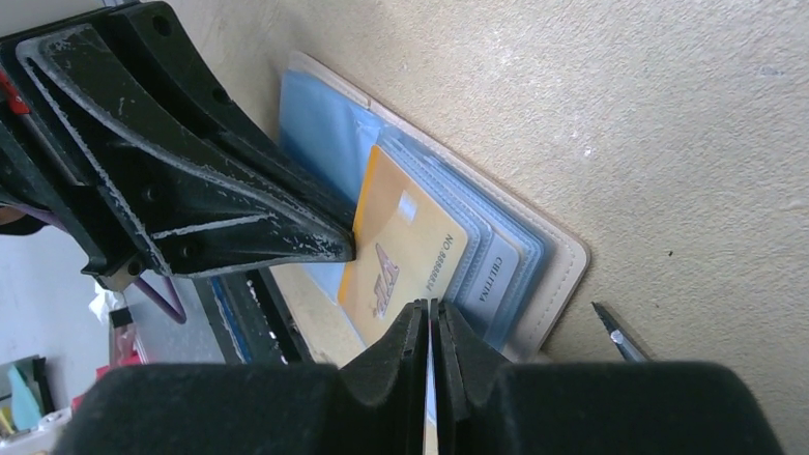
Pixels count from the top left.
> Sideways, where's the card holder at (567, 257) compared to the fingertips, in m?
0.039 metres to the right.
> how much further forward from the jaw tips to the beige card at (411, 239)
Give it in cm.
1.8 centimetres.
